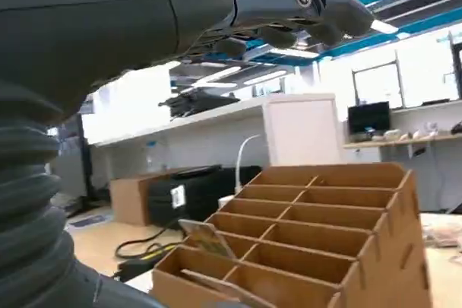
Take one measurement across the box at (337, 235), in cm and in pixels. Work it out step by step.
True size ≈ 20.2 cm
Opposite edges: (188, 235), (421, 235)
Apparent size = 421 - 188 = 233 px
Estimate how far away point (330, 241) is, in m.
0.254
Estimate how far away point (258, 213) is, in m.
0.333
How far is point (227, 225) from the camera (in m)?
0.335
